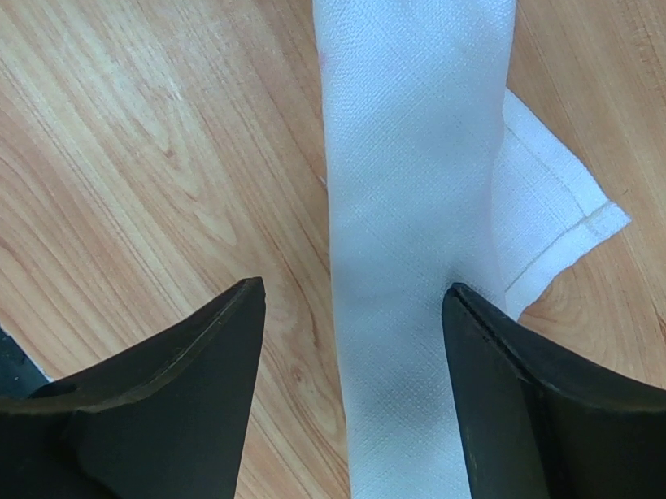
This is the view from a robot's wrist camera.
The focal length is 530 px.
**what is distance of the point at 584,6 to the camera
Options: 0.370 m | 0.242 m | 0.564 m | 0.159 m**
0.159 m

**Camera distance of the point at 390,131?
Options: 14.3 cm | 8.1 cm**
14.3 cm

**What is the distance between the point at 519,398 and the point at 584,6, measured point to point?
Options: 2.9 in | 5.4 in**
5.4 in

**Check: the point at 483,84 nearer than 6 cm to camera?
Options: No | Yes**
No

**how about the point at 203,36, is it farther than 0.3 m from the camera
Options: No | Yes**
No

